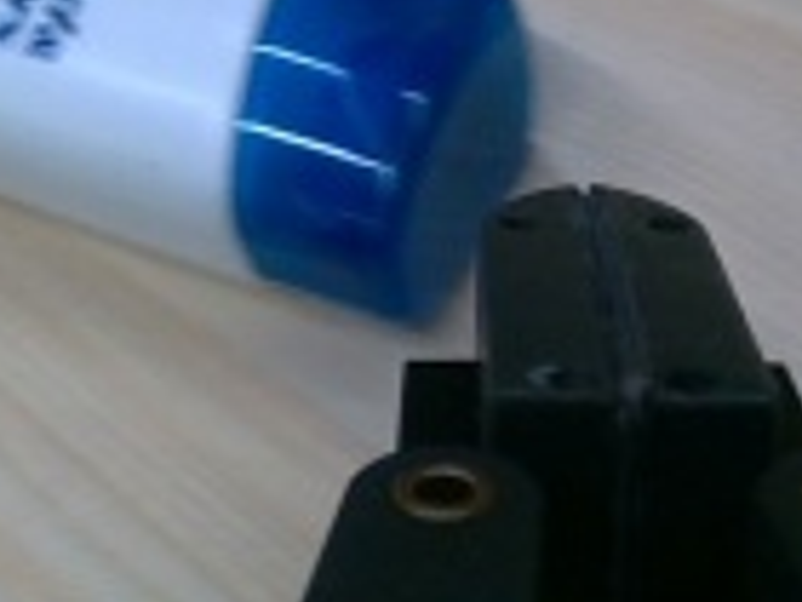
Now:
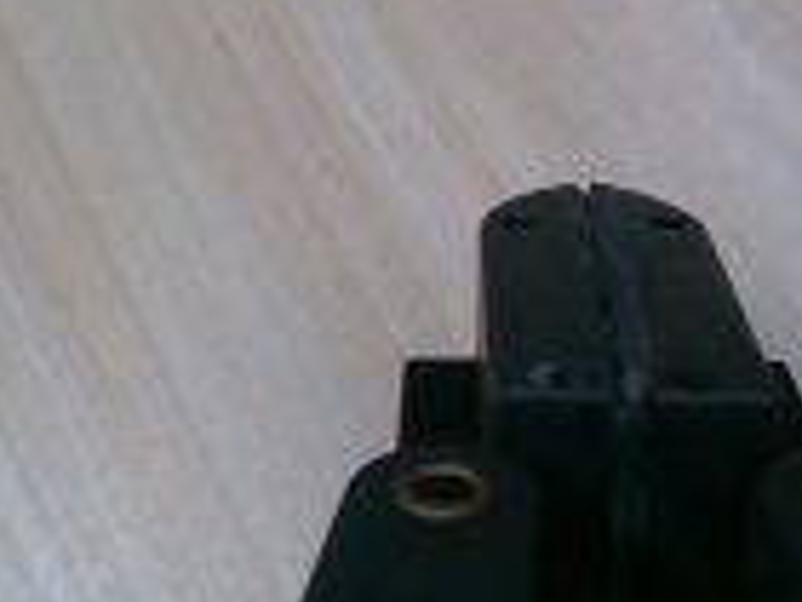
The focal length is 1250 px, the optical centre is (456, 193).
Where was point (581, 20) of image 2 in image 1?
out of view
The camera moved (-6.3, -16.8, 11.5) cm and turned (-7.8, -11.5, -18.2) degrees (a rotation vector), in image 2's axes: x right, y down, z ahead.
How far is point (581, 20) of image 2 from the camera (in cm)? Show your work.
Match in image 1: out of view, so can't triangulate
Depth ≈ 16.2 cm
